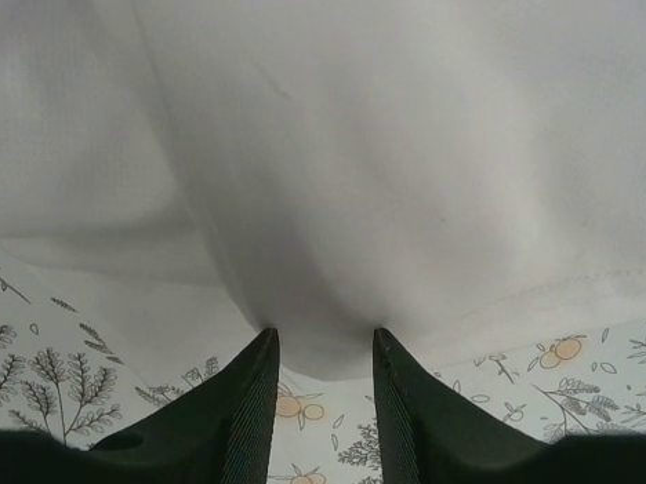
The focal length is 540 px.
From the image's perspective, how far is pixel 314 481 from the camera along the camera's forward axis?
22.5 centimetres

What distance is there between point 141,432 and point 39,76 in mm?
72

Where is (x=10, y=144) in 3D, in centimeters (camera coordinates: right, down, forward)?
(-6.1, -1.9, 10.8)

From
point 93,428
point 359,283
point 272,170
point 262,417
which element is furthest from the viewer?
point 93,428

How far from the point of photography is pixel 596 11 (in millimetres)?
126

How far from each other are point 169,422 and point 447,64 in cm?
10.0

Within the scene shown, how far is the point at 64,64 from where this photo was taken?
0.107m

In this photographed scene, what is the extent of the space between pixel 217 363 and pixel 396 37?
11.9 centimetres

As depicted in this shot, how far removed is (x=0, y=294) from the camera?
0.168 meters

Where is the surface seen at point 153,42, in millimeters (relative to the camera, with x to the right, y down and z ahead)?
(-34, -40, 111)

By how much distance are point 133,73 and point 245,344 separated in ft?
0.317

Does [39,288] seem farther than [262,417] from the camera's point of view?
Yes

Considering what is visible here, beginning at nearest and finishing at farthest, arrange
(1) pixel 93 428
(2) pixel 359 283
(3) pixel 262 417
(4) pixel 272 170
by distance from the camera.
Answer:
(3) pixel 262 417 → (4) pixel 272 170 → (2) pixel 359 283 → (1) pixel 93 428

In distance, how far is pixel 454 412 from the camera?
86 millimetres

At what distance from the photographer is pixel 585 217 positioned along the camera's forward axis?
5.82 inches

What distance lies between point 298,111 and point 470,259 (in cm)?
6.4

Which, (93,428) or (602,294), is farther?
(93,428)

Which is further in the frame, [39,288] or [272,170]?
[39,288]

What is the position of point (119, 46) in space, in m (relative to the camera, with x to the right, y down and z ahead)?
(-0.040, -0.039, 0.110)

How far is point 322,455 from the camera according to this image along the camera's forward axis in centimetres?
21.7

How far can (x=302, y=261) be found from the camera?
0.150 meters

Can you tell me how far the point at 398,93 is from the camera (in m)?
0.131

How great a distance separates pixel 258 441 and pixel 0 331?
117mm
